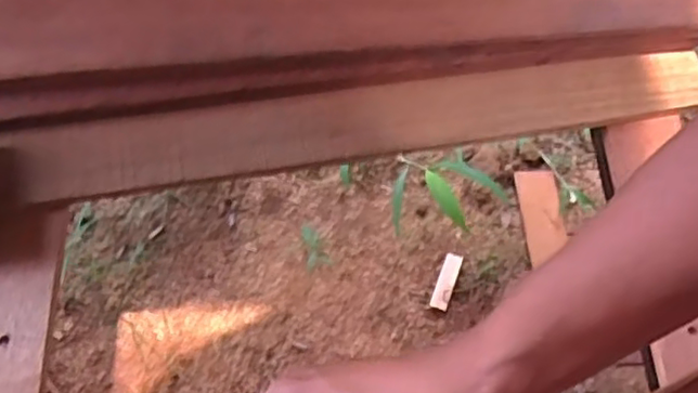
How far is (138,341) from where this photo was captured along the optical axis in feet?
4.10

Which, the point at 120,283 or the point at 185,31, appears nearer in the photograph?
the point at 185,31

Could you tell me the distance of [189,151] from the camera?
0.55 meters

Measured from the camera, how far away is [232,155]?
54.1 centimetres

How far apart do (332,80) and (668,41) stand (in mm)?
276

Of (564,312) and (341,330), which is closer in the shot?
(564,312)

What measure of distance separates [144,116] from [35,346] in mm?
188

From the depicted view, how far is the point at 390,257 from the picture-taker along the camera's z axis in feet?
4.28

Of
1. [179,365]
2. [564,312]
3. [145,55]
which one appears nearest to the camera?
[564,312]

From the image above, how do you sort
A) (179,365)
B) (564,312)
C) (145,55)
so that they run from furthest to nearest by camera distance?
(179,365)
(145,55)
(564,312)

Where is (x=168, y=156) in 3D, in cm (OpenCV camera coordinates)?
(-14.0, -3.1, 54.5)

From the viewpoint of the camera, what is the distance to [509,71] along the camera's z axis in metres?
0.57

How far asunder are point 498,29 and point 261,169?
0.699 feet

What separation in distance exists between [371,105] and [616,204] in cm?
28.2

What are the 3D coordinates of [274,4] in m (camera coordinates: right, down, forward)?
(-0.057, -0.147, 0.535)

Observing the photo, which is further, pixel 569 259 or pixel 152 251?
pixel 152 251

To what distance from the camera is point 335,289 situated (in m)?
1.30

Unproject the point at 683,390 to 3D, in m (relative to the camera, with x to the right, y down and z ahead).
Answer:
(0.177, 0.103, 0.371)

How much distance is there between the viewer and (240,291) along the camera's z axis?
1.29 metres

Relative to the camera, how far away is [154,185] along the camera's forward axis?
1.753 feet

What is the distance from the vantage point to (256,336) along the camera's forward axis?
1.25 meters

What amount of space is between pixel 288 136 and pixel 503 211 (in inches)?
34.14

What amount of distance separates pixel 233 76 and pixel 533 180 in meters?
0.93
